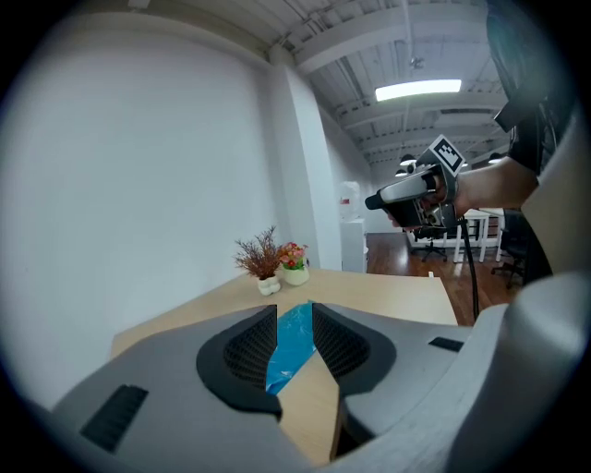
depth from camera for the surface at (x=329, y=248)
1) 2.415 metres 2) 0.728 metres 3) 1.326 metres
3) 1.326 metres
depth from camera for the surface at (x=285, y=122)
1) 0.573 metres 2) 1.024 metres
2) 1.024 metres
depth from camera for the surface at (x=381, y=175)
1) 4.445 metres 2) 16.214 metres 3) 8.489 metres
1) 4.445 metres
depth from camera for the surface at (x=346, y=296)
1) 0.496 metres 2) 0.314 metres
1) 0.496 metres
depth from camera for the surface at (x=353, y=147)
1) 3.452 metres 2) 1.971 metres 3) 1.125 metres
1) 3.452 metres
